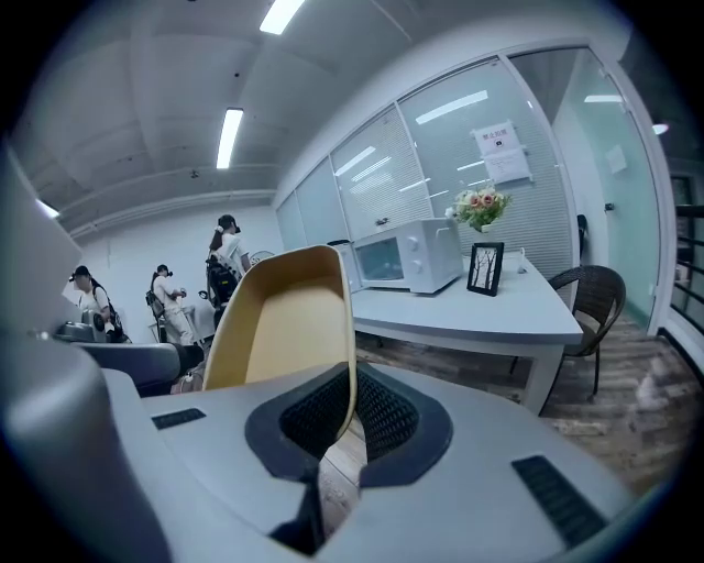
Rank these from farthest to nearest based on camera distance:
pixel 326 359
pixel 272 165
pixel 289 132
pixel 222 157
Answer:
pixel 272 165
pixel 289 132
pixel 222 157
pixel 326 359

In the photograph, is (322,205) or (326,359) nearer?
(326,359)

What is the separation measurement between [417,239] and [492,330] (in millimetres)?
338

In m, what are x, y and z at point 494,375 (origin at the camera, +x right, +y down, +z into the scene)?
(0.927, 0.625, 0.807)

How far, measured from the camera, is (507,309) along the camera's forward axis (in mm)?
301

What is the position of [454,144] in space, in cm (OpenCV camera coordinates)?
(83.0, -111.5, 100.6)

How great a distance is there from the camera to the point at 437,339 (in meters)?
0.359

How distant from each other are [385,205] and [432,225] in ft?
4.212

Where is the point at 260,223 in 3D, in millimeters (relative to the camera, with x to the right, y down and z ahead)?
(-2082, -1272, 3327)

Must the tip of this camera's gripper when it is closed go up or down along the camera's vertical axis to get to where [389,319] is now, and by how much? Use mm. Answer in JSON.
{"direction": "down", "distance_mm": 54}

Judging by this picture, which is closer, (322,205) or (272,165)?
(322,205)

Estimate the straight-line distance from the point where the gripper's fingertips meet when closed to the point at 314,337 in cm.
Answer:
5.0

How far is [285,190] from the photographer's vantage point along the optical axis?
2.921 meters

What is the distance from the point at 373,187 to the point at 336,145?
874mm

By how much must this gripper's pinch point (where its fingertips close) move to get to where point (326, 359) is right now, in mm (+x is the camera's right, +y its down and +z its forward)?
(-16, 15, 28)

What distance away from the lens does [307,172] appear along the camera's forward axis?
233.4 cm

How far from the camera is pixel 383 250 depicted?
71.4cm

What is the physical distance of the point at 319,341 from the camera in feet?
0.472

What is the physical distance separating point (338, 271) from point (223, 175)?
13.182 ft

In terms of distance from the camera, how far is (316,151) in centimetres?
207.9

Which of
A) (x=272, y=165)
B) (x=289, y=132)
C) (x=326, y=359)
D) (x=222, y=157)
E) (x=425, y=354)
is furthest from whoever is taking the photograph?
(x=272, y=165)

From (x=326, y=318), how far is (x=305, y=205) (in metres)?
2.923

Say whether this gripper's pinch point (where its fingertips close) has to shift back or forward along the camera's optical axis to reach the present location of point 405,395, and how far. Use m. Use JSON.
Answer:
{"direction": "back", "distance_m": 0.041}

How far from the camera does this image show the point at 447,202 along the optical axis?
4.016 ft

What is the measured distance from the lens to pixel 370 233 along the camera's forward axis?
6.162ft

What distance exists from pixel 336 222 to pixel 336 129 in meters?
1.287

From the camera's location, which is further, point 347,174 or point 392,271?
point 347,174
